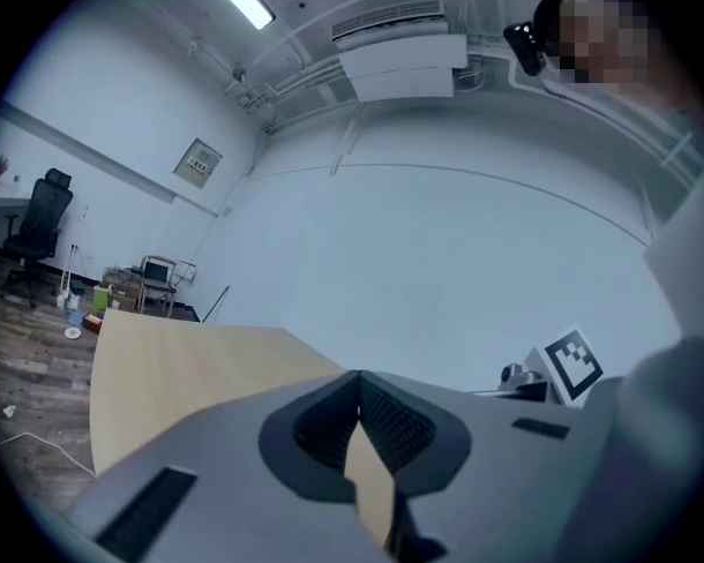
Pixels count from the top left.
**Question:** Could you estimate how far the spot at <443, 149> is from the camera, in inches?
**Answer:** Depth: 40.3 inches.

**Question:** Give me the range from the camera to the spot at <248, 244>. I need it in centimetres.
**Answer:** 167.8 centimetres, roughly.

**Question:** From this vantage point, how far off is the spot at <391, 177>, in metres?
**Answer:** Around 1.119 metres.

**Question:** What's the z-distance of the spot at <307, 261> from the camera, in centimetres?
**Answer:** Estimated at 124.7 centimetres.

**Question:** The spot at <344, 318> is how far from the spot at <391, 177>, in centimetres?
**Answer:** My estimate is 102.6 centimetres.

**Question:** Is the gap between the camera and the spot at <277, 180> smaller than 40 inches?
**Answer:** No

